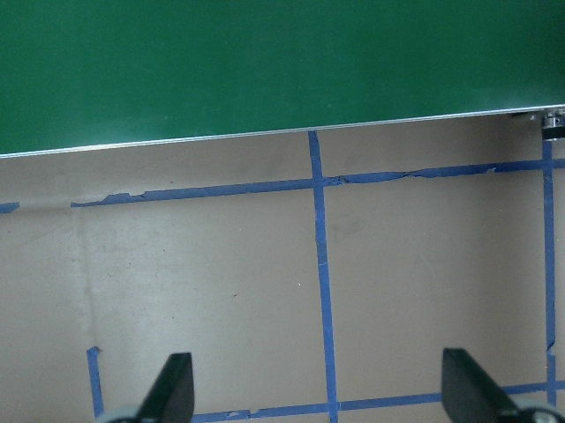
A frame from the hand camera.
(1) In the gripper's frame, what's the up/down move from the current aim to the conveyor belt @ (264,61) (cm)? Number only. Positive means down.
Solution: -16.1
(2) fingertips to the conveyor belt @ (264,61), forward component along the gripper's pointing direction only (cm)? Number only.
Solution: 19.8
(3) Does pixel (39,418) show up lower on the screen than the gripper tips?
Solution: yes
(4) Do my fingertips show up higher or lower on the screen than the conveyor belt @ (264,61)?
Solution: lower
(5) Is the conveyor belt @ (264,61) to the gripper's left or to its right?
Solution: left
